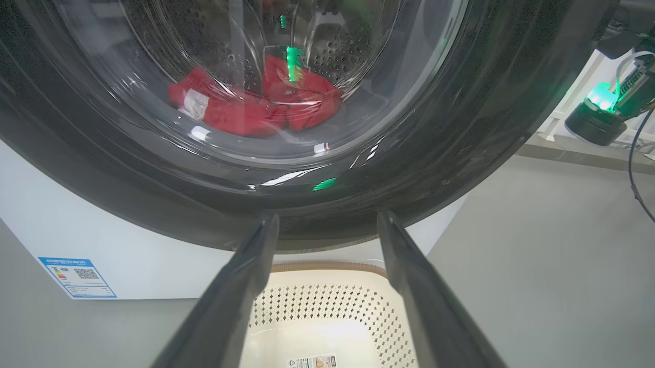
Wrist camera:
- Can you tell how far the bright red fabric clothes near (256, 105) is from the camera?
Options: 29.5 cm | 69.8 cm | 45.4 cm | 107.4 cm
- 29.5 cm
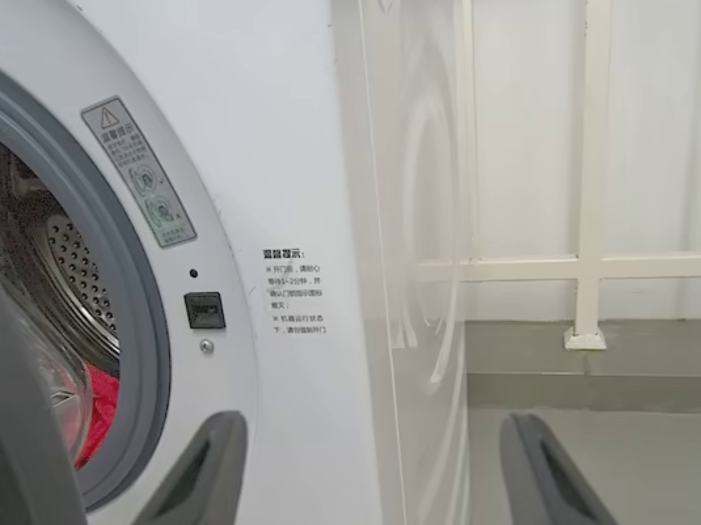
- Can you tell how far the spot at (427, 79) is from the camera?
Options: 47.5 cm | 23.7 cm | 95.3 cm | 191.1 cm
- 47.5 cm
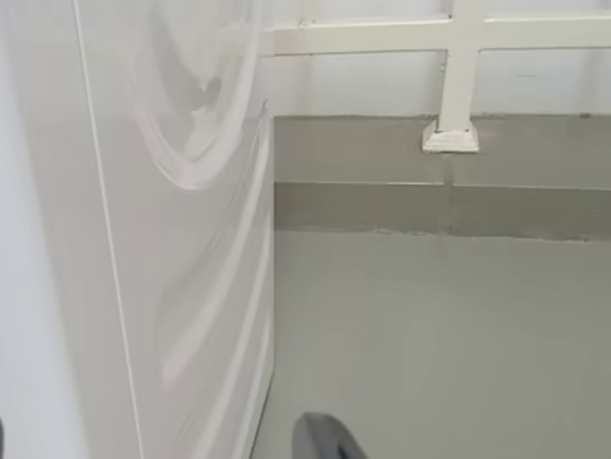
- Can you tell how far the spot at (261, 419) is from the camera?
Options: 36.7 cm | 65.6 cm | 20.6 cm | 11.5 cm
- 65.6 cm
